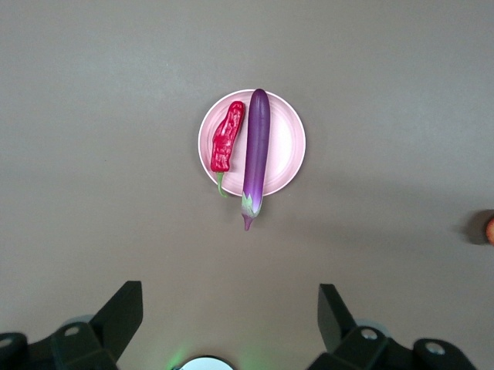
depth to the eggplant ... 53.0 centimetres
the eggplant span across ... 3.7 centimetres
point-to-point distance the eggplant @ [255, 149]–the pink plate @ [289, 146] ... 7.5 centimetres
